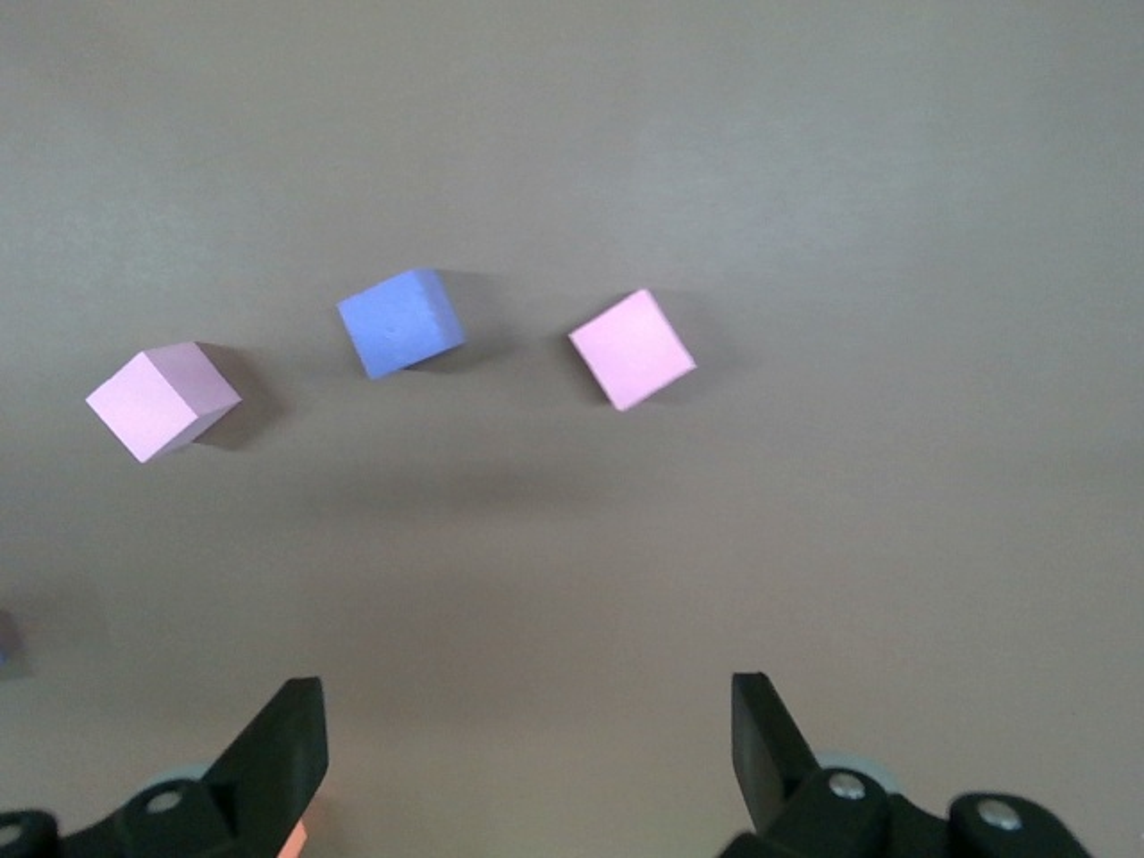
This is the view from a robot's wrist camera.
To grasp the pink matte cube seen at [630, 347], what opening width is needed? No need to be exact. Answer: 2 in
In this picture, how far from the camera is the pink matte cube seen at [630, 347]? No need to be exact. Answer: 18 in
